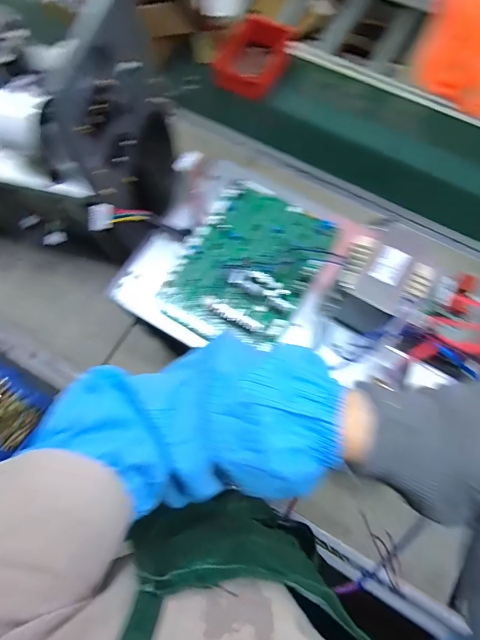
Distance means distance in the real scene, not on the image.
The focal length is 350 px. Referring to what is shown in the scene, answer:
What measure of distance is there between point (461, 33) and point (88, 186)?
47.0 cm

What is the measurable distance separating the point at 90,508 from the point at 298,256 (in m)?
0.337

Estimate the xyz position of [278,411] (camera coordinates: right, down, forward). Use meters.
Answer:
(0.023, 0.055, 0.214)

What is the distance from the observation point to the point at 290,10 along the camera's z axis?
105.9cm

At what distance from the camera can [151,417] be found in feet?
0.758

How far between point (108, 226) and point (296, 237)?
242 millimetres

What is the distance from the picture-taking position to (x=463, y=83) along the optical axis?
0.378 meters

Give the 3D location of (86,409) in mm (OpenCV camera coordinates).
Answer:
(-100, 58, 229)

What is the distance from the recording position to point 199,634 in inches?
6.91

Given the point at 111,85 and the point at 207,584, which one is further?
the point at 111,85

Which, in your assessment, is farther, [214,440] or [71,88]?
[71,88]

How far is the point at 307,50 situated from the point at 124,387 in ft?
3.149

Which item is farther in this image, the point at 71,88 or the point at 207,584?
the point at 71,88

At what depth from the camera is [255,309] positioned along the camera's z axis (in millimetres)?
423

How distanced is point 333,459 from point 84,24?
20.33 inches

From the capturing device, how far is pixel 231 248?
0.448 meters

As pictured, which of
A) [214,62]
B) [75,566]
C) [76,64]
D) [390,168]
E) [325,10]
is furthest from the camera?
[325,10]

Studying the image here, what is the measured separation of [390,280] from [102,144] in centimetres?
40.9

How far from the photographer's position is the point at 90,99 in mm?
432

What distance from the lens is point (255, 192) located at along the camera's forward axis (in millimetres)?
465

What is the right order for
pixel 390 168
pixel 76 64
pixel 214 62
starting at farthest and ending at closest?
pixel 214 62 > pixel 390 168 > pixel 76 64

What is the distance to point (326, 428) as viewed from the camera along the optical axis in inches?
8.43

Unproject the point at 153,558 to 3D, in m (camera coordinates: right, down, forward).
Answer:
(-0.055, 0.150, 0.222)
